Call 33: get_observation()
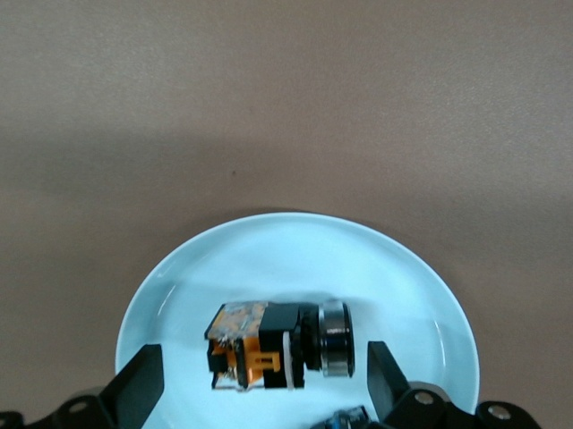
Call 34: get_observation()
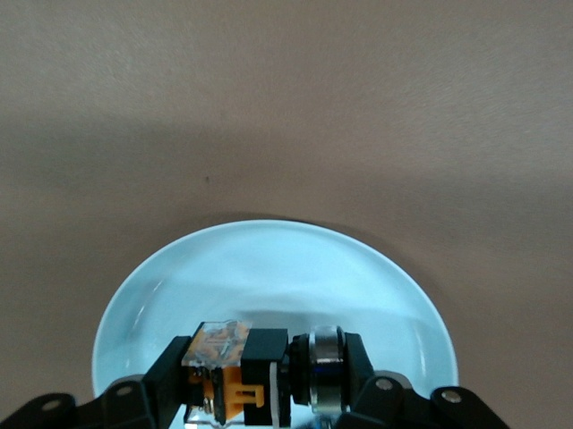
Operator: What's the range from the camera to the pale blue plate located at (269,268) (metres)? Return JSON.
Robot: {"result_m": 0.178}
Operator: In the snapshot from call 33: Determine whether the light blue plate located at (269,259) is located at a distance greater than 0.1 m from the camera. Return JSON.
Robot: {"result": true}
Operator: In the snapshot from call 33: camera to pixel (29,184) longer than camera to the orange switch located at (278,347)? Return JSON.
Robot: {"result": true}
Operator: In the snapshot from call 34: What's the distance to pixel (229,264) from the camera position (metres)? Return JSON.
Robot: {"result_m": 0.178}
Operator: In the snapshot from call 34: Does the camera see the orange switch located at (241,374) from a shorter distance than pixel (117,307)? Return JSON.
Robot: {"result": true}
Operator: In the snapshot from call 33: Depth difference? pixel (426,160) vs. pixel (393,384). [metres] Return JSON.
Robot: {"result_m": 0.053}
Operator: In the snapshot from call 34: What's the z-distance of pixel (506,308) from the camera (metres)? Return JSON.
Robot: {"result_m": 0.179}
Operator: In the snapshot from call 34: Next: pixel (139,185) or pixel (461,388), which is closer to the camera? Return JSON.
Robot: {"result": "pixel (461,388)"}
